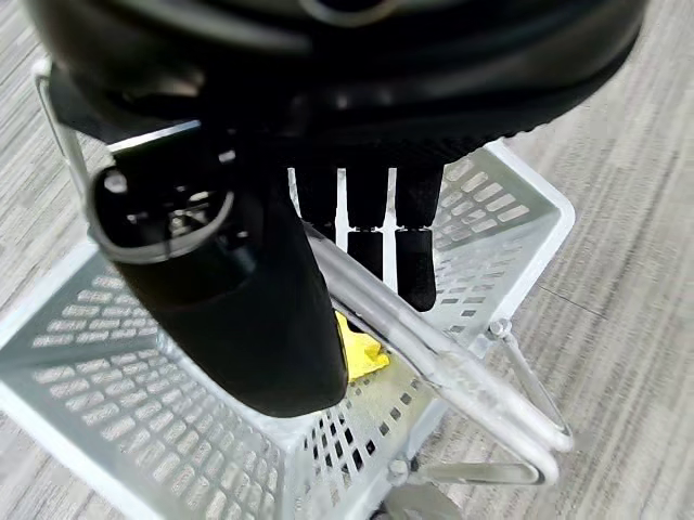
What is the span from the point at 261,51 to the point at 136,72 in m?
0.02

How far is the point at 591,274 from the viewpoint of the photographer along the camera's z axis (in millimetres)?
564

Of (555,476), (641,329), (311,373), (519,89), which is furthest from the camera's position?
(641,329)

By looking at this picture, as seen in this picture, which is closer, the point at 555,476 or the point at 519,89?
the point at 519,89

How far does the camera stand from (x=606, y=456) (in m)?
0.47

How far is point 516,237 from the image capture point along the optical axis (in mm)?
298

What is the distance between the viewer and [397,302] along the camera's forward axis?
3.98 inches

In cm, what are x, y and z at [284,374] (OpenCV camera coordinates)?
(-1.5, 2.6, 8.3)

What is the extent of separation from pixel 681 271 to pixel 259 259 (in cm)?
75.6

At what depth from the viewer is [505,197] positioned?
30.0 cm

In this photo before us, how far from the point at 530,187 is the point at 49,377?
39.8cm

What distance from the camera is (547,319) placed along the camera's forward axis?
0.55 meters

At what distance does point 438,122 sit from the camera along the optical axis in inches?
2.23

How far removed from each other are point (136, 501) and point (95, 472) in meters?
0.03

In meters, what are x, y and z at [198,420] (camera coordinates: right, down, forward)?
(-0.139, 0.143, 0.310)

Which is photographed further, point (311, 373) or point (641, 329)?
point (641, 329)

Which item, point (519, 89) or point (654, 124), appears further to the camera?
point (654, 124)

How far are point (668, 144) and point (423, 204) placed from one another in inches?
31.43

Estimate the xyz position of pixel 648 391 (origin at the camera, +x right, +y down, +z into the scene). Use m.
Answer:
(0.465, 0.185, 0.493)

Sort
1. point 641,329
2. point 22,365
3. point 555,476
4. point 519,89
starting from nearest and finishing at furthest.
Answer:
point 519,89 < point 555,476 < point 22,365 < point 641,329

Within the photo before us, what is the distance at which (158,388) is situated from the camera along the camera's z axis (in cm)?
31.4

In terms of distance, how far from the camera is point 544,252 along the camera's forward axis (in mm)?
259

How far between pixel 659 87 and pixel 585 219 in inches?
13.93
